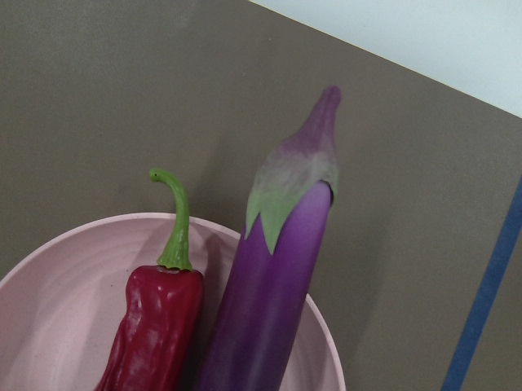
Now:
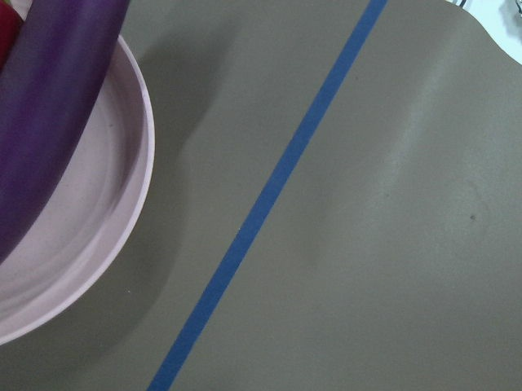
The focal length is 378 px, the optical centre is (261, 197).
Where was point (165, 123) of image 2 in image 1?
[332, 332]
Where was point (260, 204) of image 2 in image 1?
out of view
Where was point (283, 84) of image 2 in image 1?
[446, 271]
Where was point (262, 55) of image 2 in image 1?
[419, 242]
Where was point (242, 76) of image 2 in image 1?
[402, 269]
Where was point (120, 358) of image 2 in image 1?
out of view
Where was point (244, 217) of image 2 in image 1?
out of view
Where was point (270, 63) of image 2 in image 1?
[429, 250]
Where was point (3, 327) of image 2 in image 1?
out of view
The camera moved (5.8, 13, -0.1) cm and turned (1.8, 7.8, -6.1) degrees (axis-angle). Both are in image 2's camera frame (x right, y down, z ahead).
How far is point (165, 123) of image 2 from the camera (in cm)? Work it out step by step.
In image 1: (332, 332)
Lens distortion: small
Corrected for the turn = (332, 332) rotated by (-1.8, -7.8, 6.1) degrees = (265, 348)
Shift in y = 348 - 123 = 225 px
Pixels from centre = 348 - 197 = 151 px
Depth = (focal length * move down - pixels from centre * move ahead) / shift = (378 * 13 - 151 * (-0.1)) / 225 = (4914 - (-15.1)) / 225 = 4929.1 / 225 = 21.9 cm
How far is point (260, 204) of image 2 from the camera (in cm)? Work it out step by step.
In image 1: out of view, so can't triangulate
Estimated depth ≈ 22.2 cm
